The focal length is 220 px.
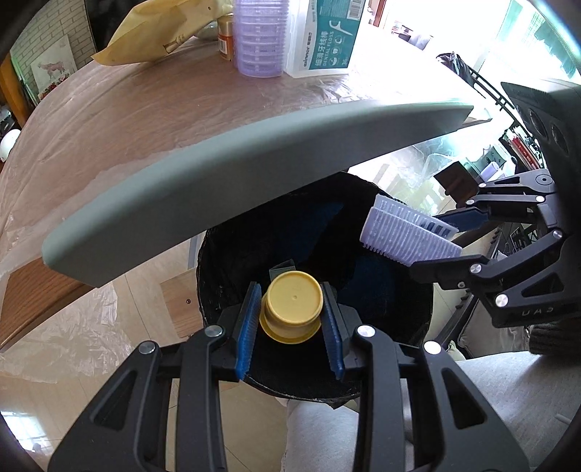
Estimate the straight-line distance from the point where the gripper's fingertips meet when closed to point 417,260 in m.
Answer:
0.094

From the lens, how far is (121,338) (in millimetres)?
282

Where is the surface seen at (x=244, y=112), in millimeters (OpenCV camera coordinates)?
(-22, -62, 98)

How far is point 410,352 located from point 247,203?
0.279 feet

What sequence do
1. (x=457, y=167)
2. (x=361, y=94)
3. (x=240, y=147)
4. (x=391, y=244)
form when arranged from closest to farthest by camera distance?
(x=240, y=147)
(x=361, y=94)
(x=391, y=244)
(x=457, y=167)

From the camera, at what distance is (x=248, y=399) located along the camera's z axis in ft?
2.124

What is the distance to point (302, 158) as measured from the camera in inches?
3.21

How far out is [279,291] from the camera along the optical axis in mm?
95

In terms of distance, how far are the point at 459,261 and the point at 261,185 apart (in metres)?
0.119

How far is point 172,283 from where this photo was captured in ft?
1.360

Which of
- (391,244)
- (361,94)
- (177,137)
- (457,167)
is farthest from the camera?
(457,167)

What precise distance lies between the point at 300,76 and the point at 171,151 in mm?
96

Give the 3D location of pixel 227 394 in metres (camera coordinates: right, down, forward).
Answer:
(-0.222, 0.571, 0.646)

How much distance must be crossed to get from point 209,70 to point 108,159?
9.5 centimetres

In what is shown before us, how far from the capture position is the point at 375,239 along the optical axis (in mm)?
157

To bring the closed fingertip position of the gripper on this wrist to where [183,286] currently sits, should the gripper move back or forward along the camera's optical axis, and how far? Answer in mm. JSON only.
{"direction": "forward", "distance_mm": 285}

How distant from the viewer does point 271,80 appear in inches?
4.48

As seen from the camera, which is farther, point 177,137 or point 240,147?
point 177,137

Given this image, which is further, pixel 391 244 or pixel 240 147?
pixel 391 244

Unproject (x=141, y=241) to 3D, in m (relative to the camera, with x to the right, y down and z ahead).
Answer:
(-0.053, 0.001, 0.068)

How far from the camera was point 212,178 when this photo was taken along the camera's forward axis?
0.066 metres

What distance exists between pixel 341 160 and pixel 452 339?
2.903 ft

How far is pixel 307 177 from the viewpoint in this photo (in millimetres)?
94

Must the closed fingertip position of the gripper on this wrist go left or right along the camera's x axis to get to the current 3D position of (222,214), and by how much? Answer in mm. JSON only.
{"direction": "left", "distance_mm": 25}

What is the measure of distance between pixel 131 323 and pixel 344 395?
920 millimetres

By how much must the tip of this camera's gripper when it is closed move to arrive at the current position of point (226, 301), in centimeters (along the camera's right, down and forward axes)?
(-5.9, 2.6, 7.1)
